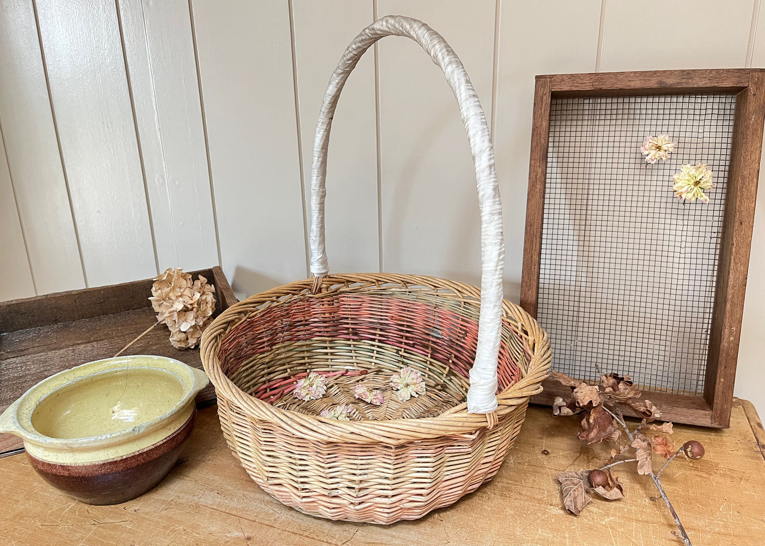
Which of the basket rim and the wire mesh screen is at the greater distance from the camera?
The wire mesh screen

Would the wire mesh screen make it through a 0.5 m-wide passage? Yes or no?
Yes

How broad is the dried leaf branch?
0.129 m

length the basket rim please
0.300 m

